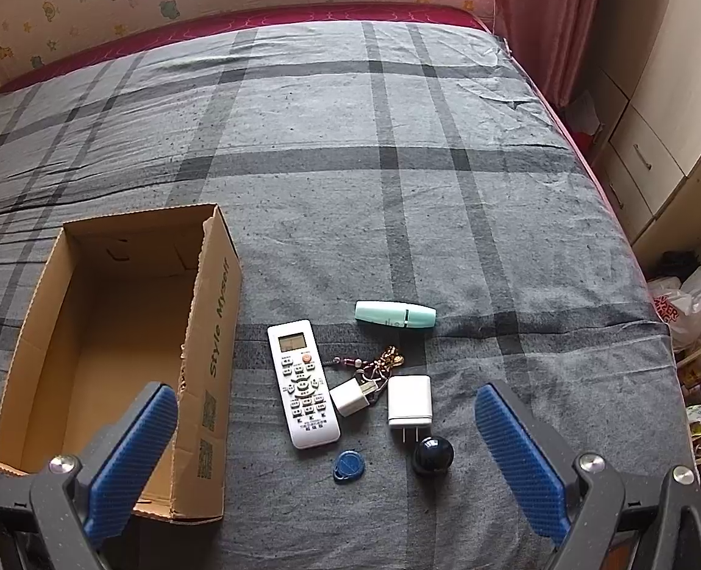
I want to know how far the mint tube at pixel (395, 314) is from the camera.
Around 40.1cm.
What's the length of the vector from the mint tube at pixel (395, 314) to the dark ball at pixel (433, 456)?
Around 15.6cm.
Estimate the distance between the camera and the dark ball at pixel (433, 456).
Around 30.6cm.
